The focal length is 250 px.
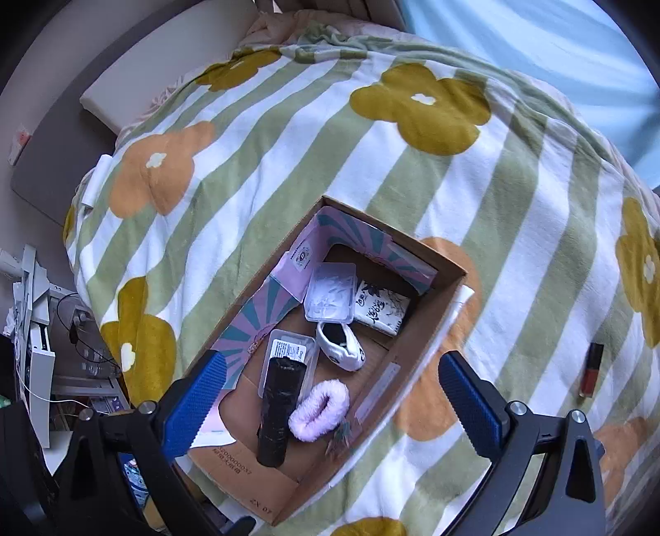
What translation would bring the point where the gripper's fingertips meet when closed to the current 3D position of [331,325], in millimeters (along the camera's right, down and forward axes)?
(0, 13, 152)

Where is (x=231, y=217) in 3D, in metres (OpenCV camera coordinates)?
(-0.160, -0.102, 0.376)

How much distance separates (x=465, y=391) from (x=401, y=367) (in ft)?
0.45

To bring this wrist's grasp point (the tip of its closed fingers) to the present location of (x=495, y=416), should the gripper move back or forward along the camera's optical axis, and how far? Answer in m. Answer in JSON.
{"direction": "back", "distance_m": 0.069}

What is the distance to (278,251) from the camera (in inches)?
9.62

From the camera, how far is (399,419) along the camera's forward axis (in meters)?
0.27

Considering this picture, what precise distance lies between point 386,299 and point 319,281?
8.4cm

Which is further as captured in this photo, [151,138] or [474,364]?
[151,138]

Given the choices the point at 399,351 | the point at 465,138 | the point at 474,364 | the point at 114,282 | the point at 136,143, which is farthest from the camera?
the point at 136,143

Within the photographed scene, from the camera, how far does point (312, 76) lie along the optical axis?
1.508 feet

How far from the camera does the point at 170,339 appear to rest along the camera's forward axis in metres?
0.34

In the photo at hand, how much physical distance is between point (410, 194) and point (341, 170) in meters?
0.11

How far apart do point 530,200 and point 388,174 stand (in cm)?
22.2

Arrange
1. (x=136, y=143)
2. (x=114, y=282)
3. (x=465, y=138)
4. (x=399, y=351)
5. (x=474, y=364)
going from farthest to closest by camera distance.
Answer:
(x=136, y=143)
(x=114, y=282)
(x=465, y=138)
(x=474, y=364)
(x=399, y=351)

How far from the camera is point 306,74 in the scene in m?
0.47

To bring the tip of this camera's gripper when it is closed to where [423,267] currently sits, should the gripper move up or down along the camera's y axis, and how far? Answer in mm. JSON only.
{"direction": "up", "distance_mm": 50}

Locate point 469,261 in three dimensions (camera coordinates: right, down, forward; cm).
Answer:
(18.5, -2.7, 29.9)

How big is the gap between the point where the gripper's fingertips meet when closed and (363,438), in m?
0.11

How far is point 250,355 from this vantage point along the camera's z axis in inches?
11.89

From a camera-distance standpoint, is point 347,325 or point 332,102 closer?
point 347,325

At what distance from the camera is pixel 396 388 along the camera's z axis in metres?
0.19

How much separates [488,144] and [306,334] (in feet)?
1.32

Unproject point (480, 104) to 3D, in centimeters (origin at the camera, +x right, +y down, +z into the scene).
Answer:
(28.9, -34.0, 33.1)

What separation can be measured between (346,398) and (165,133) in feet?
2.22

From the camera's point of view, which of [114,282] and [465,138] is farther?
[114,282]

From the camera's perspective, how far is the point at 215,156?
1.323ft

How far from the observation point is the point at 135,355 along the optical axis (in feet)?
1.06
